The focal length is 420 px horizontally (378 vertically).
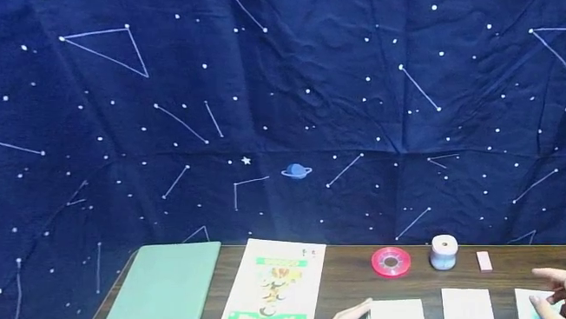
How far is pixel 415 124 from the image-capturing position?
0.637m

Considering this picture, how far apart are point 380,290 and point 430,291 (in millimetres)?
85

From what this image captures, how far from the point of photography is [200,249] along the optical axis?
0.811m

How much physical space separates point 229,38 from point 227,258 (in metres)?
0.429

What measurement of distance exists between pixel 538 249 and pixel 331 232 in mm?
386

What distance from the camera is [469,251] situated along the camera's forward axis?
0.716 metres

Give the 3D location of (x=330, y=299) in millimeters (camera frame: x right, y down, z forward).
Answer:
(78, 258, 692)

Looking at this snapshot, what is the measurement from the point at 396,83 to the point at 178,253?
0.510 m

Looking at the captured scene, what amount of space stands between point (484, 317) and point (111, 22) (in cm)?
70.2

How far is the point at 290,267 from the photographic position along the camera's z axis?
0.758 m

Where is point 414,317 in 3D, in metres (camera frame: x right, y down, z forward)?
(0.186, 0.252, 0.573)

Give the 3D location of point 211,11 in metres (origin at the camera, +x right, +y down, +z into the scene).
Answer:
(-0.089, -0.211, 0.594)

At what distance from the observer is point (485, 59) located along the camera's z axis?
56.3 centimetres

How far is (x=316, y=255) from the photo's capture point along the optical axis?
2.532 ft

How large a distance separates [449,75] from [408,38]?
3.24 inches

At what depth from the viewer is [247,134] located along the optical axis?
2.297ft

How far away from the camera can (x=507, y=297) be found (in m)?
0.625

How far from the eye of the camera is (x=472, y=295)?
63.8cm
